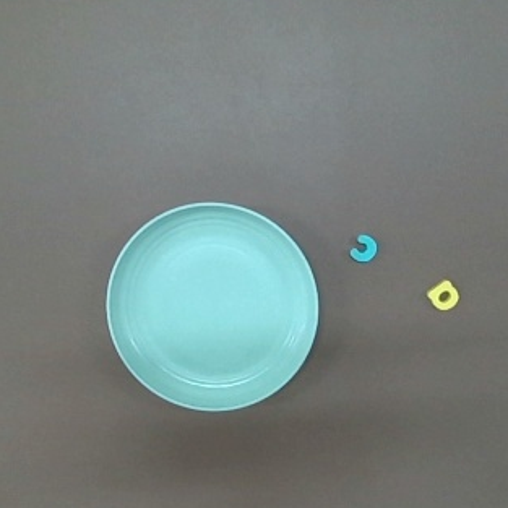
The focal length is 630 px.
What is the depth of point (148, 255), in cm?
59.1
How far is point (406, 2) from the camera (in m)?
0.54
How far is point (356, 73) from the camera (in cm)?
55.7
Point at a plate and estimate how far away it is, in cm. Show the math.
Position in the image: (211, 286)
Edges: (107, 306), (317, 306)
Apparent span = 317 - 107 = 210 px
Physical span ≈ 19.5 cm
Distance from the camera = focal length * physical span / apparent span = 630 * 19.5 / 210 = 58.5 cm
